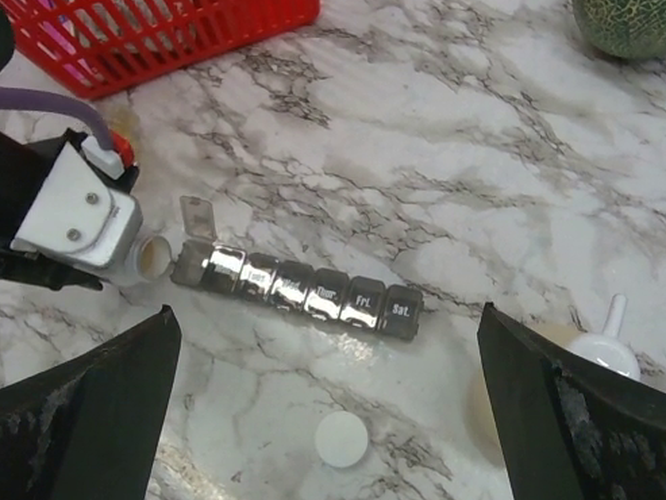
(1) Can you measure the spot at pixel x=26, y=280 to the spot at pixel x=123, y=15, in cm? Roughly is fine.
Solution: 26 centimetres
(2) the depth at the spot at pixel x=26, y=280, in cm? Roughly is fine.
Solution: 31 centimetres
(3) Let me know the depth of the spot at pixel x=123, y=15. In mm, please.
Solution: 453 millimetres
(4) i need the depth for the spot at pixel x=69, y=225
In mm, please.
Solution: 258 millimetres
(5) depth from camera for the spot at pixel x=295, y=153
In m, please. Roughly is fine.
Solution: 0.48 metres
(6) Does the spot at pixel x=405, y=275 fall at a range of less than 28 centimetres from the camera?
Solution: No
